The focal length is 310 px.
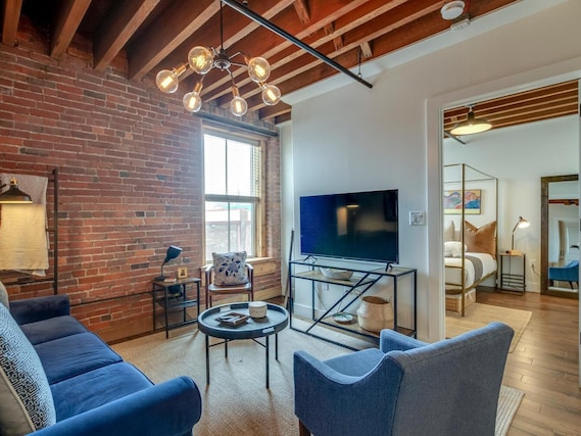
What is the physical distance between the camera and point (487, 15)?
2375 millimetres

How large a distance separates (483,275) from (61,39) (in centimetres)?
580

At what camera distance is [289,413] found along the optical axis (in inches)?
78.3

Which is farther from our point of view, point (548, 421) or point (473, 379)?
point (548, 421)

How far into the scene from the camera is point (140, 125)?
3.37m

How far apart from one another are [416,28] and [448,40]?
0.30 metres

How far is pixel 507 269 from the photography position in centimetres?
533

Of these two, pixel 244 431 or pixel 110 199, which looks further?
pixel 110 199

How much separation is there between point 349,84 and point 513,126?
3398 millimetres

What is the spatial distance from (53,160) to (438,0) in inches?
136

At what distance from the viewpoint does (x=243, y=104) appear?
2.40 m

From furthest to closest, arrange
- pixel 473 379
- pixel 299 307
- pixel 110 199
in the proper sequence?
pixel 299 307 → pixel 110 199 → pixel 473 379

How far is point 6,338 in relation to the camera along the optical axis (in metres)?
1.08

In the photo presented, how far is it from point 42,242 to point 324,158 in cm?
294

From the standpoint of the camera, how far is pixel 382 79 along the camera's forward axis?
127 inches

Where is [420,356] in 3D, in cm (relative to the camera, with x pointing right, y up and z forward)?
(44, -47, 106)

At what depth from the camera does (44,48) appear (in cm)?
277

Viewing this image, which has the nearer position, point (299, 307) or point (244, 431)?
point (244, 431)

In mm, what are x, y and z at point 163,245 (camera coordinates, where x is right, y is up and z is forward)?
(-1470, -319, 3560)

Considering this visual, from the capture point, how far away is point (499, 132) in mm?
5390

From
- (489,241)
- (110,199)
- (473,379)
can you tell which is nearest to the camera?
(473,379)

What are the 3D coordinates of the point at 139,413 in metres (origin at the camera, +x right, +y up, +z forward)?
(-0.53, -0.68, 1.08)

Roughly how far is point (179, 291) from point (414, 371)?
3043 millimetres
